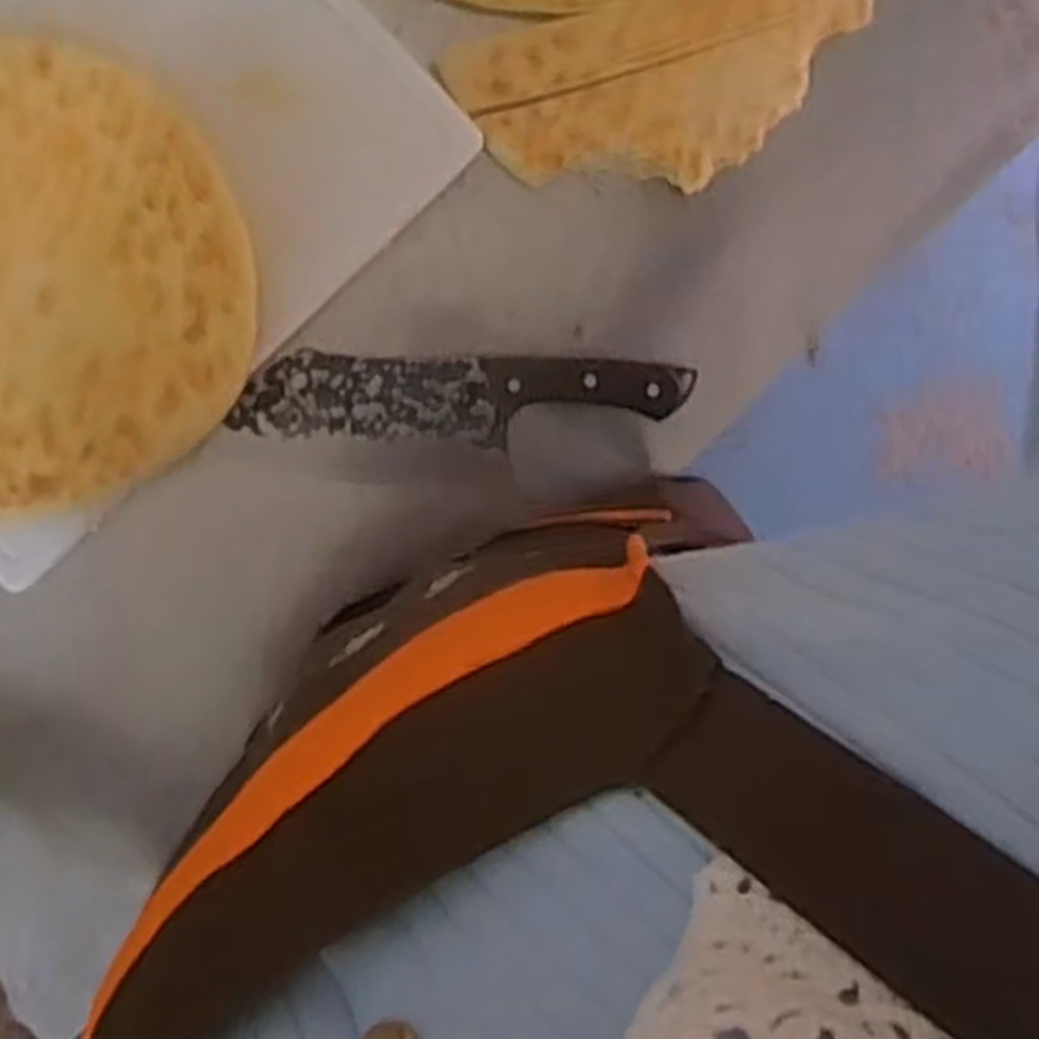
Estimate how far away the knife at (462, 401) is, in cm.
71.4
